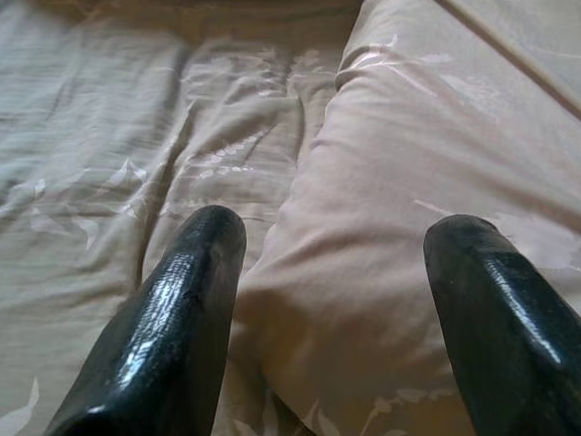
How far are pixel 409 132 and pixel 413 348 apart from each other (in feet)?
0.530

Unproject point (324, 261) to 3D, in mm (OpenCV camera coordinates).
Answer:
(20, 25, 238)

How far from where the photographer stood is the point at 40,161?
414 mm

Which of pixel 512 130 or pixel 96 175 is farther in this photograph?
pixel 96 175

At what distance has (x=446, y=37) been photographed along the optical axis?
39.2 centimetres

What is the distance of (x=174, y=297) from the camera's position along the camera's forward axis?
0.065 m

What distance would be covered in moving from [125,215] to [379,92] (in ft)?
0.826

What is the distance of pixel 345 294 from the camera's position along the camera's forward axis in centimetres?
22.8

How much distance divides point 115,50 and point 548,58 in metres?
0.499

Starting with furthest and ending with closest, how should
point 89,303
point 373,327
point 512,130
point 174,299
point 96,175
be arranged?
point 96,175, point 89,303, point 512,130, point 373,327, point 174,299

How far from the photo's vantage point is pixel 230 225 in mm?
95

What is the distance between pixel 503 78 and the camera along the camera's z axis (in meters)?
0.344

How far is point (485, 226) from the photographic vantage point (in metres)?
0.092

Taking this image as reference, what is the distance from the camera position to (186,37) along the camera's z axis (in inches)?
21.90

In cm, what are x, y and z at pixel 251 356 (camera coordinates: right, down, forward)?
(-2.4, 8.5, 25.2)

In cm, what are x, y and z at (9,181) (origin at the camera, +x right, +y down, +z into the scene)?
(-26.7, -3.4, 39.6)

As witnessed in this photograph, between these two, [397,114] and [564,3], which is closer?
[397,114]

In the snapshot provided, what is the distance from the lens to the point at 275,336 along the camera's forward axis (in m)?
0.242

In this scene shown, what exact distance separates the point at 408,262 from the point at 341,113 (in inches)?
6.38

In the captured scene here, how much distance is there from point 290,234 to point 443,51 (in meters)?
0.247

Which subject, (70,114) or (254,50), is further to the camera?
(254,50)

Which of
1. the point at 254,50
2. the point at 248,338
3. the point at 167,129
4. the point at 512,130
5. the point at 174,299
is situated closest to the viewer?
the point at 174,299

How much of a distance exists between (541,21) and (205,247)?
46.8cm
